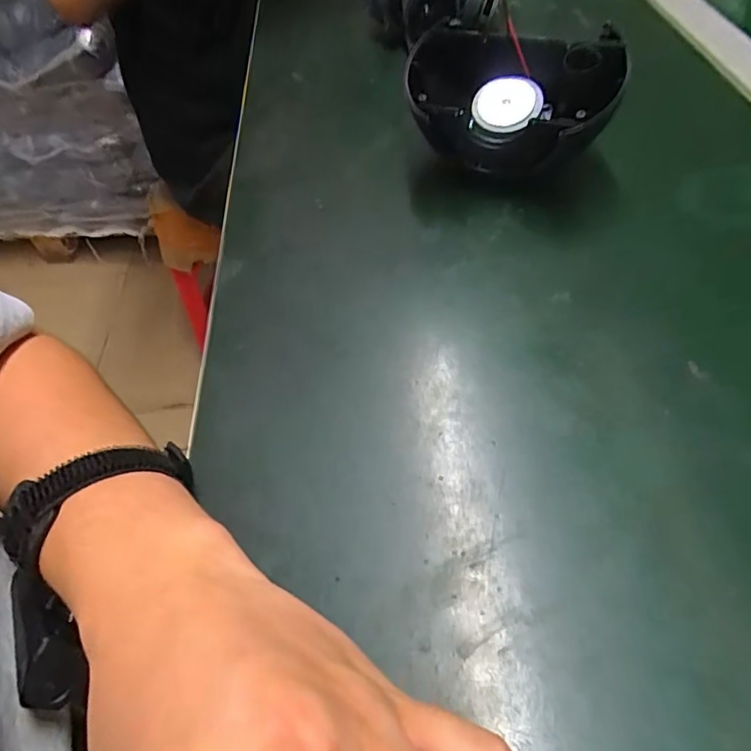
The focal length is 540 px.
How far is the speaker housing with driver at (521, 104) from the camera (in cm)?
34.4
